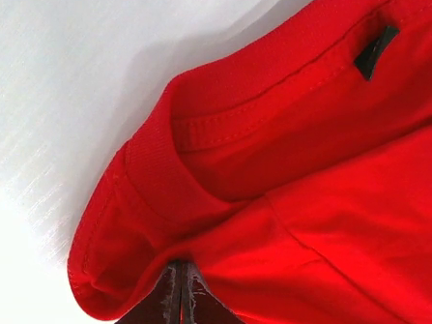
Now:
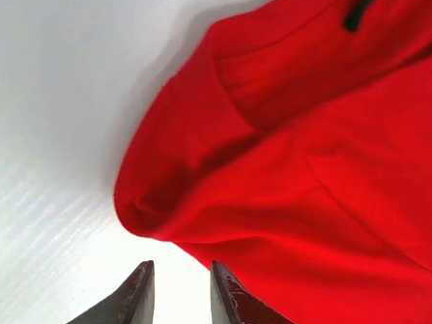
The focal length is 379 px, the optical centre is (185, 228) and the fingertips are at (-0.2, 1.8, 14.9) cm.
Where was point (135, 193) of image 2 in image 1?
[90, 272]
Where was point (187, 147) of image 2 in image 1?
[144, 225]
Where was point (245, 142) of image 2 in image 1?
[216, 218]
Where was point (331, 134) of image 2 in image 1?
[330, 207]
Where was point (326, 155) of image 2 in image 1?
[323, 229]
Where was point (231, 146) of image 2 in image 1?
[198, 222]
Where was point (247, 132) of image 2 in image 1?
[216, 208]
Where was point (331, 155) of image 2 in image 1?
[331, 228]
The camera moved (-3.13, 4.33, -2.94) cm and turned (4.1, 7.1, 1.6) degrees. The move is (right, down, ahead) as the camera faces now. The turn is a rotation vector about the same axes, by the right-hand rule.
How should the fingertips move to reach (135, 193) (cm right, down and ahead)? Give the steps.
Same point in image 1: (90, 272)
Lens distortion: small
Without the rotation = (90, 272) rotated by (-4.1, -7.1, -1.6) degrees = (39, 306)
Disparity in y = 306 − 193 = 113 px
Pixels from centre = 306 − 228 = 78 px
Depth = (focal length × move down − pixels from centre × move ahead) / disparity = (379 × 4.33 − 78 × (-2.94)) / 113 = (1641.07 − (-229.32)) / 113 = 1870.39 / 113 = 16.6 cm
Right of the camera = (x − centre x) × depth / focal length = (135 − 185) × 16.6 / 379 = -2.2 cm
Down from the camera = (y − centre y) × depth / focal length = (193 − 228) × 16.6 / 379 = -1.5 cm
From the fingertips = (right, down, depth) − fingertips = (-2.2, -1.5, 16.6) − (-0.2, 1.8, 14.9) = (-2.0, -3.3, 1.7) cm
Would the fingertips close on that exact spot? no
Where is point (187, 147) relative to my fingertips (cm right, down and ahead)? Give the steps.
Same point in image 1: (144, 225)
Lens distortion: small
Without the rotation = (144, 225) rotated by (-4.1, -7.1, -1.6) degrees = (96, 254)
Disparity in y = 254 − 147 = 107 px
Pixels from centre = 254 − 228 = 26 px
Depth = (focal length × move down − pixels from centre × move ahead) / disparity = (379 × 4.33 − 26 × (-2.94)) / 107 = (1641.07 − (-76.44)) / 107 = 1717.51 / 107 = 16.1 cm
Right of the camera = (x − centre x) × depth / focal length = (187 − 185) × 16.1 / 379 = 0.1 cm
Down from the camera = (y − centre y) × depth / focal length = (147 − 228) × 16.1 / 379 = -3.4 cm
From the fingertips = (right, down, depth) − fingertips = (0.1, -3.4, 16.1) − (-0.2, 1.8, 14.9) = (0.3, -5.2, 1.2) cm
Would the fingertips close on that exact spot? no
